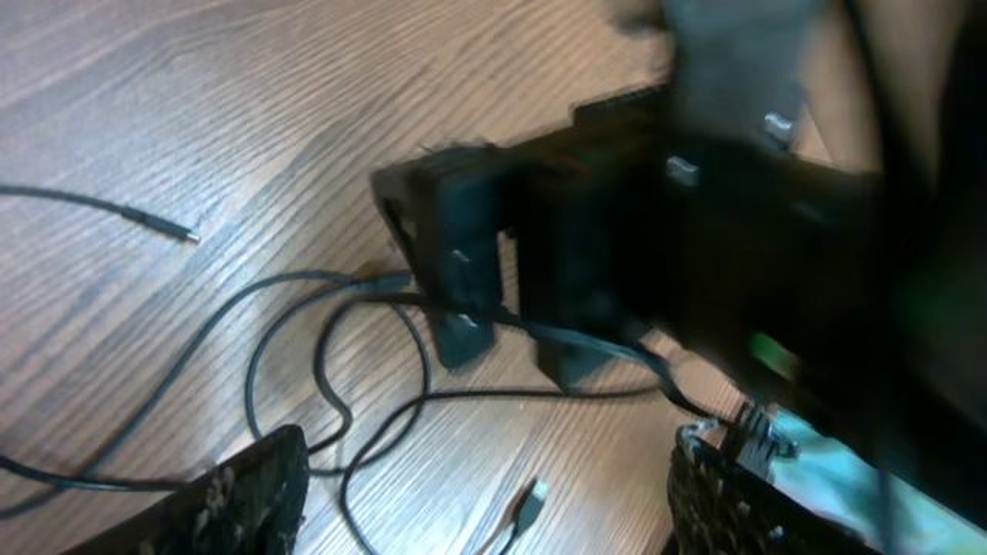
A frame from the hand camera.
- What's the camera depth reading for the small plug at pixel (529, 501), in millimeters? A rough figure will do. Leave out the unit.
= 407
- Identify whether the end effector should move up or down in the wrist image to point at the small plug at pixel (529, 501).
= down
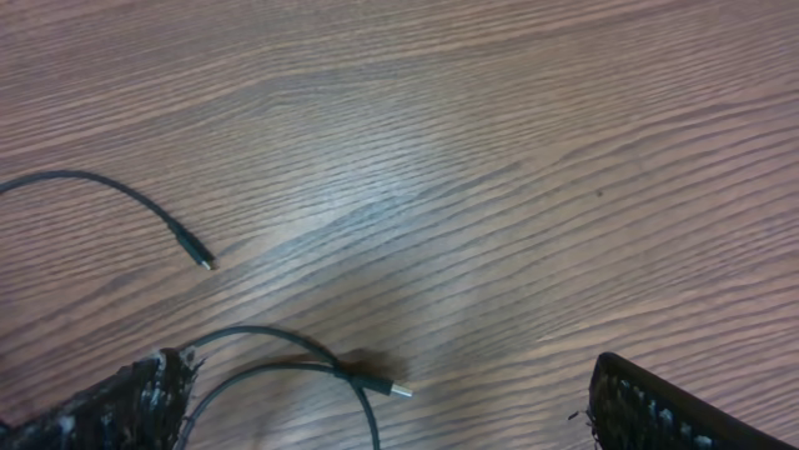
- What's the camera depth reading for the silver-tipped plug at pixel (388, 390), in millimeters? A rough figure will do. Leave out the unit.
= 242
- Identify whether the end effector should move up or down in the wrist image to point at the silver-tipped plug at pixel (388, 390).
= down
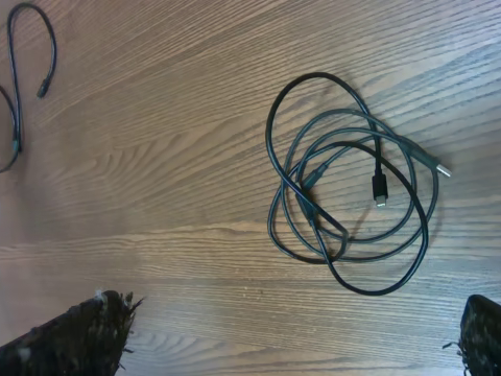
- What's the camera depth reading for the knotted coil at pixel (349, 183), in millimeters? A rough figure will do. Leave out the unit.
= 334
